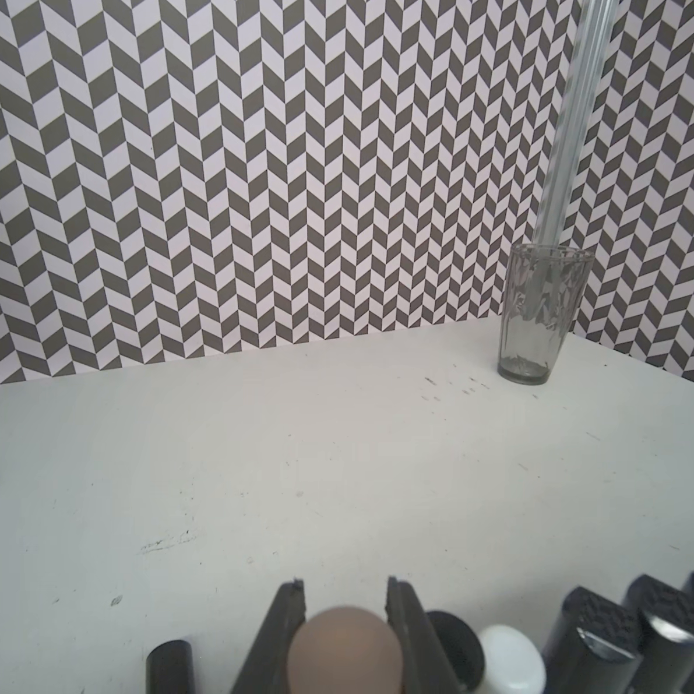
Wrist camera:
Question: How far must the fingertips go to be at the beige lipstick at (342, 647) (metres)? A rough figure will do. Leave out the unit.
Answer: 0.02

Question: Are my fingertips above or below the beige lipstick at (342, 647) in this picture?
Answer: above

